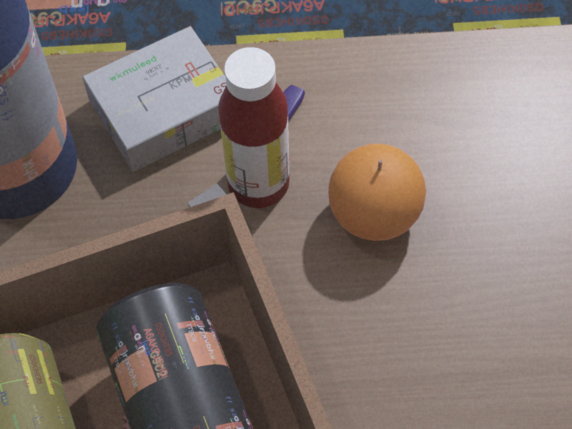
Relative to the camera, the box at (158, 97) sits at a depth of 780 mm.
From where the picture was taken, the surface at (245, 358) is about 717 mm away.
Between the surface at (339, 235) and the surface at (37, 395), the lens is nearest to the surface at (37, 395).
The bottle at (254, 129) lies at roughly 688 mm from the camera.
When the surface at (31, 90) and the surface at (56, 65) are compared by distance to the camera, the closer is the surface at (31, 90).
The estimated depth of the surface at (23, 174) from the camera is 730 mm.
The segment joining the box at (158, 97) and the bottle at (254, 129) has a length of 119 mm.
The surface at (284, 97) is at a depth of 698 mm.
